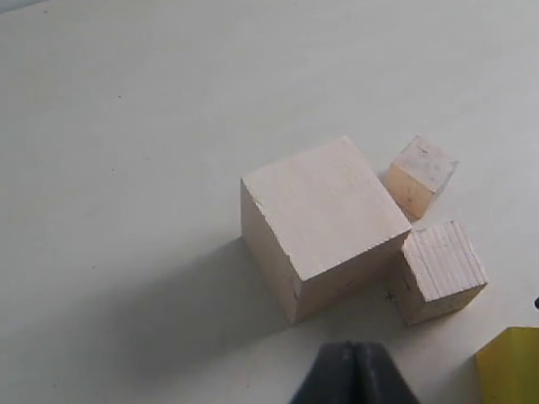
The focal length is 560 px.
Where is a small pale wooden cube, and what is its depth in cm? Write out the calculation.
Location: (437, 276)
Opposite edges: (391, 290), (474, 252)
Span in the image = √((474 − 391)² + (290 − 252)²) = 91 px
Actual span ≈ 6.5 cm
Depth = focal length × actual span / span in the image = 560 × 6.5 / 91 = 40.0 cm
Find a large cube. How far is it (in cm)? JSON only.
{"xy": [323, 226], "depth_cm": 33.6}
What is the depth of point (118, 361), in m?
0.36
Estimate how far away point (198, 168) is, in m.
0.43
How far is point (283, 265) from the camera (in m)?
0.34
